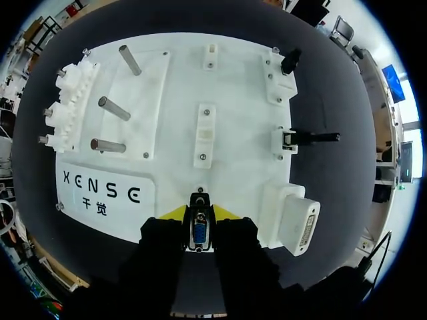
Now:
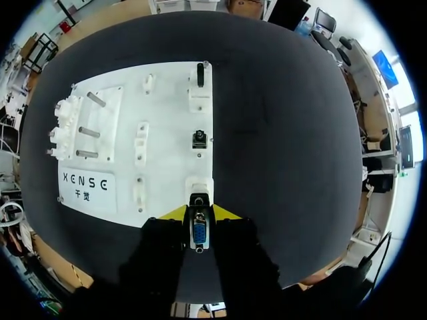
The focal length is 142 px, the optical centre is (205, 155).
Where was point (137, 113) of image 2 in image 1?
[194, 91]
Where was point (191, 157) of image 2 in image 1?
[271, 160]
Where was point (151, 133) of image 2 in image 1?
[218, 122]
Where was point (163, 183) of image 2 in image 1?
[234, 192]
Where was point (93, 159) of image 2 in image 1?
[117, 154]
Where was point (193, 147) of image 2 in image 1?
[283, 147]
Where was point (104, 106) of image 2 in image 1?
[139, 74]
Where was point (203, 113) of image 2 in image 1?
[282, 106]
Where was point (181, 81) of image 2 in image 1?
[251, 63]
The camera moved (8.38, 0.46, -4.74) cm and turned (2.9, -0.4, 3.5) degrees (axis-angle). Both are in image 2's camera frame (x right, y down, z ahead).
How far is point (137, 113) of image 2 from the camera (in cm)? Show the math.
Match in image 1: (194, 91)
Lens distortion: too large to triangulate
Depth ≈ 17.7 cm
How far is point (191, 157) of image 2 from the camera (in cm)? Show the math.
Match in image 1: (271, 160)
Lens distortion: too large to triangulate
Depth ≈ 17.7 cm
